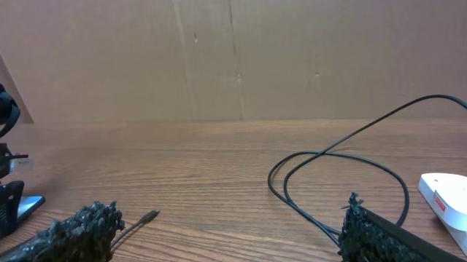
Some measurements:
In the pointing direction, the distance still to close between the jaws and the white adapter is 15 centimeters.
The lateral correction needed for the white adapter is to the right.
